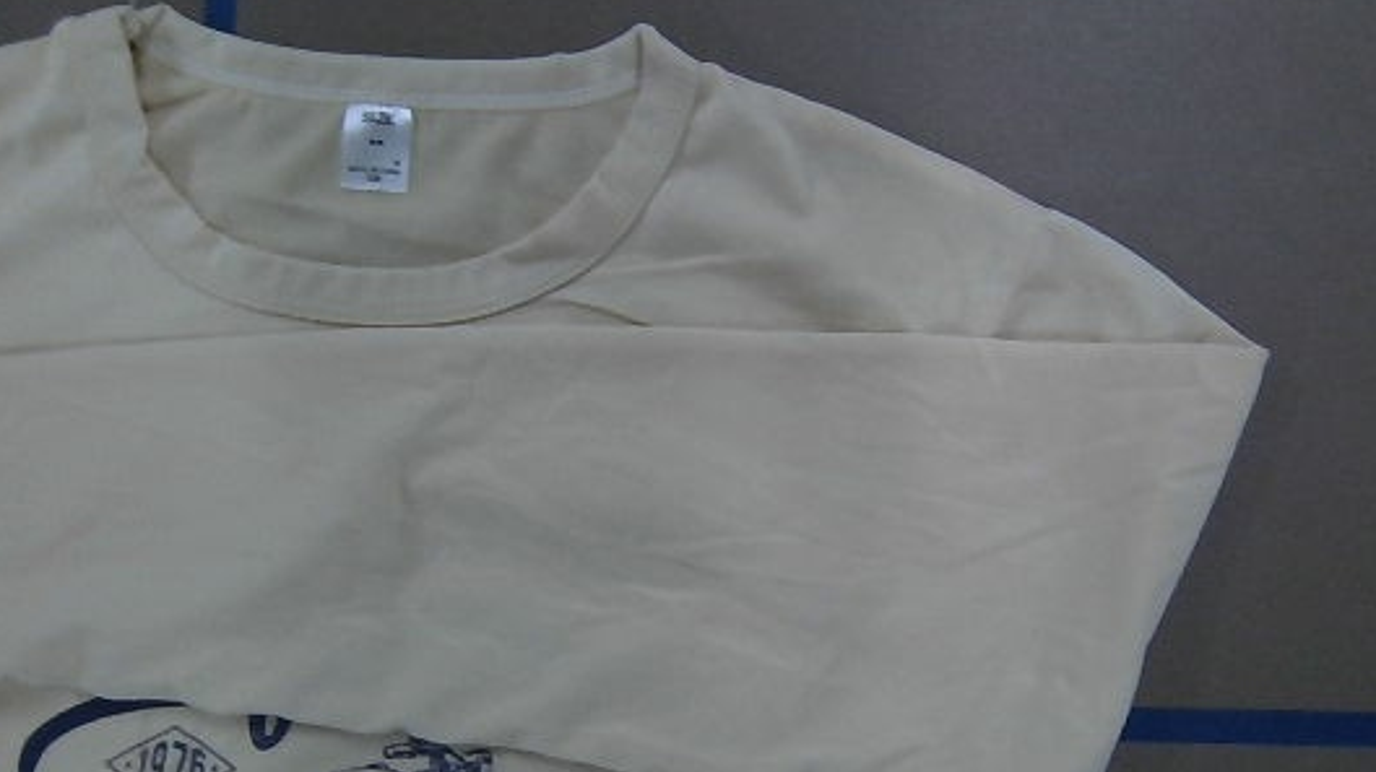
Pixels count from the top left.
| gripper opening for the white neck tag | 21 mm |
| the white neck tag depth | 365 mm |
